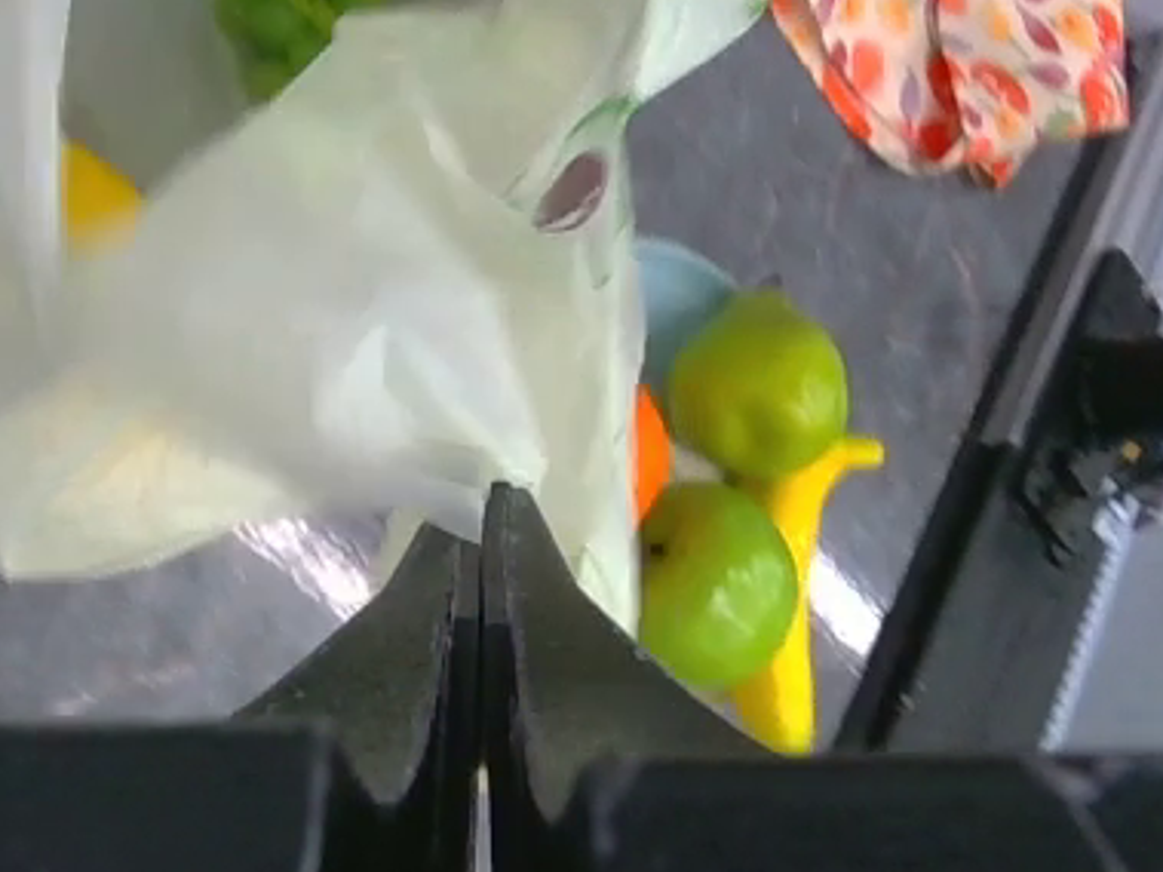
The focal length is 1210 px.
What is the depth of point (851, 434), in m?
0.610
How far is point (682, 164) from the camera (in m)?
0.562
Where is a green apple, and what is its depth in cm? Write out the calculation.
Location: (719, 581)
Edges: (718, 486), (718, 689)
Apparent span = 689 - 486 = 203 px
Physical span ≈ 7.8 cm
Depth = focal length * physical span / apparent span = 1210 * 7.8 / 203 = 46.5 cm
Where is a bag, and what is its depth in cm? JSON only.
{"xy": [366, 296], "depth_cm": 14.3}
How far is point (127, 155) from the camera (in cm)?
40.8
